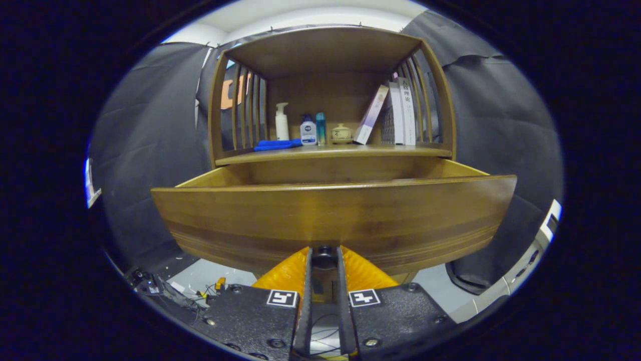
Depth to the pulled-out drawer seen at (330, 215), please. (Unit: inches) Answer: 5.3
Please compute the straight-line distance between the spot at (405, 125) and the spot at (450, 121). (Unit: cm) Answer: 18.5
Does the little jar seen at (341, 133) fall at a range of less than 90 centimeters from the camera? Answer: yes
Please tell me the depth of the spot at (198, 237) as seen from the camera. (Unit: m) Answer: 0.160
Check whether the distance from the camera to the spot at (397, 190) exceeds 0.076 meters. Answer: yes
